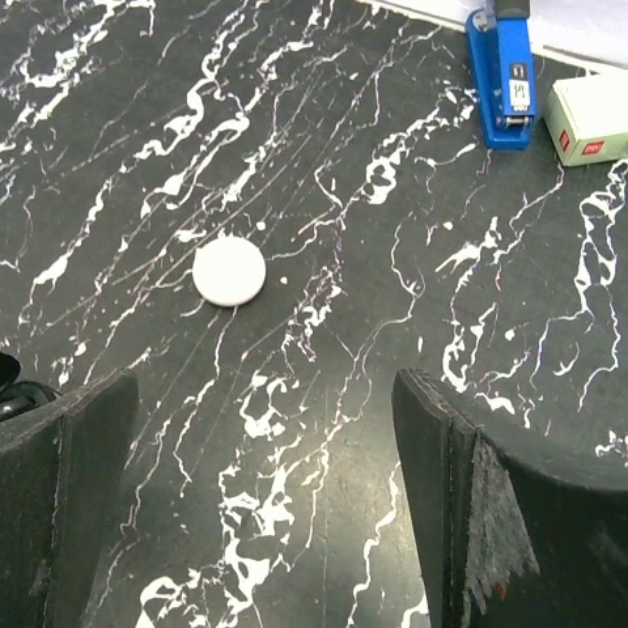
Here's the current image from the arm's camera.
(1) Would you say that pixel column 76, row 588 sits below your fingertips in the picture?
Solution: Yes.
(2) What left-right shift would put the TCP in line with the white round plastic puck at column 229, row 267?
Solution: Lining my fingers up with the white round plastic puck at column 229, row 267 takes a sideways move of 0.032 m left.
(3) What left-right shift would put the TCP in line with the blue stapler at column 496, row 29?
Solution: Lining my fingers up with the blue stapler at column 496, row 29 takes a sideways move of 0.169 m right.
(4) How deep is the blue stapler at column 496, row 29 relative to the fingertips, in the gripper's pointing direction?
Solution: Along the tool axis, the blue stapler at column 496, row 29 sits beyond the tool tip by 0.332 m.
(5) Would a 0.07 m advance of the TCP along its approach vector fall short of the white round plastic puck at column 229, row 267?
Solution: Yes
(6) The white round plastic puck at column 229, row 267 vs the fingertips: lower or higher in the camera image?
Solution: In the camera image, the white round plastic puck at column 229, row 267 appears higher than the fingertips.
